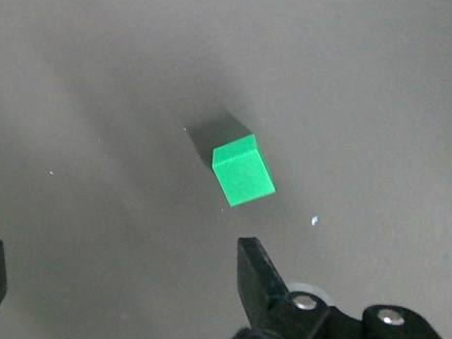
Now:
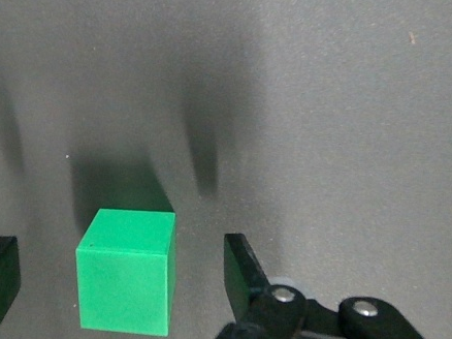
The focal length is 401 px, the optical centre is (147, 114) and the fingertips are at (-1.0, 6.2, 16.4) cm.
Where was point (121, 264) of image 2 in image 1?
[237, 164]
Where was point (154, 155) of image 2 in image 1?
[228, 108]
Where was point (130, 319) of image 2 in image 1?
[252, 188]
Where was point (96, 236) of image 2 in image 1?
[218, 156]
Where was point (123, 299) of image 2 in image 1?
[245, 181]
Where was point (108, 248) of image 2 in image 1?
[227, 157]
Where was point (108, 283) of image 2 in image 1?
[234, 174]
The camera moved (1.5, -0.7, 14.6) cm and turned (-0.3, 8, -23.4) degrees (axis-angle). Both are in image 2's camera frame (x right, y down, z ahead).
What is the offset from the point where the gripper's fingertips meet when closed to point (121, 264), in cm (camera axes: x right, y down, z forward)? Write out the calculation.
Match in image 1: (237, 164)
Lens distortion: small
With the camera's turn undone = (237, 164) rotated by (0.3, -8, 23.4) degrees = (155, 181)
Shift in y = 181 − 264 = -83 px
Pixels from centre = 181 − 114 = 67 px
Depth = (focal length × move down − pixels from centre × move ahead) ÷ shift = (401 × (-0.7) − 67 × 14.6) ÷ (-83) = (-280.7 − 978.2) ÷ (-83) = -1258.9 ÷ (-83) = 15.2 cm
Right of the camera = (x − centre x) × depth ÷ focal length = (121 − 147) × 15.2 ÷ 401 = -1.0 cm
Down from the camera = (y − centre y) × depth ÷ focal length = (264 − 114) × 15.2 ÷ 401 = 5.7 cm
From the fingertips = (right, down, depth) − fingertips = (-1.0, 5.7, 15.2) − (-1.0, 6.2, 16.4) = (0.0, -0.5, -1.2) cm
Would the fingertips close on that exact spot? yes
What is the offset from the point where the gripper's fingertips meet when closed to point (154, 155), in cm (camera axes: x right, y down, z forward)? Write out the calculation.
Match in image 1: (228, 108)
Lens distortion: small
With the camera's turn undone = (228, 108) rotated by (0.3, -8, 23.4) degrees = (169, 127)
Shift in y = 127 − 155 = -28 px
Pixels from centre = 127 − 114 = 13 px
Depth = (focal length × move down − pixels from centre × move ahead) ÷ shift = (401 × (-0.7) − 13 × 14.6) ÷ (-28) = (-280.7 − 189.8) ÷ (-28) = -470.5 ÷ (-28) = 16.8 cm
Right of the camera = (x − centre x) × depth ÷ focal length = (154 − 147) × 16.8 ÷ 401 = 0.3 cm
Down from the camera = (y − centre y) × depth ÷ focal length = (155 − 114) × 16.8 ÷ 401 = 1.7 cm
From the fingertips = (right, down, depth) − fingertips = (0.3, 1.7, 16.8) − (-1.0, 6.2, 16.4) = (1.3, -4.5, 0.4) cm
Would the fingertips close on that exact spot? no
